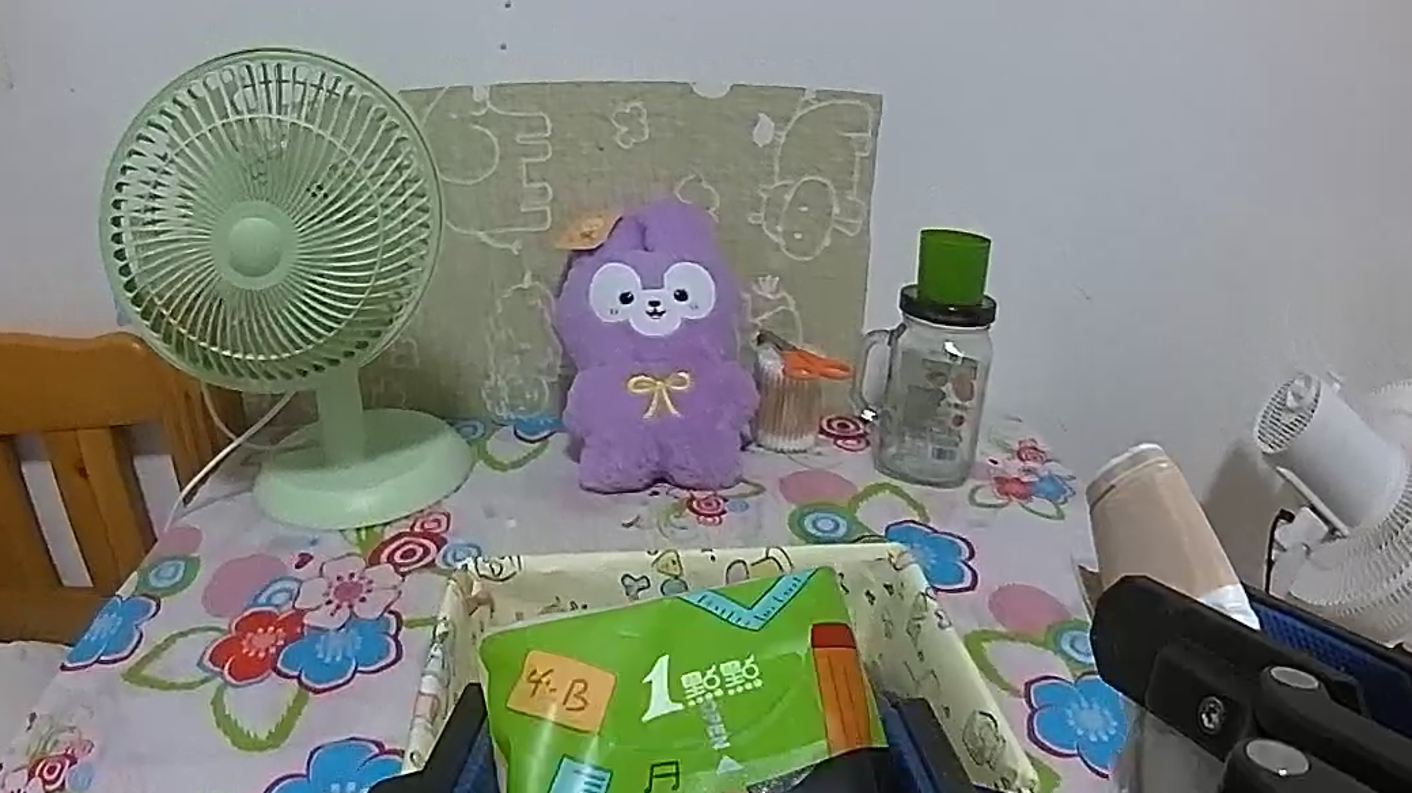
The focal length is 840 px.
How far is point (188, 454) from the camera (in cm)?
66.0
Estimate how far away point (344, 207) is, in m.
0.419
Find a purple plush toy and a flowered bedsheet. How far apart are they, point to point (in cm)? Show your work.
Purple plush toy: pixel (663, 403), depth ≈ 57.8 cm
Flowered bedsheet: pixel (233, 704), depth ≈ 38.5 cm
Difference in the image plane ≈ 28.2 cm
Depth difference = 57.8 − 38.5 = 19.3 cm
Total distance = √(difference in the image plane² + depth difference²) = √(28.2² + 19.3²) = 34.2 cm
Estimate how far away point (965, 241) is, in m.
0.545
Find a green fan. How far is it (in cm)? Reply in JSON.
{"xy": [271, 201], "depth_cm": 40.1}
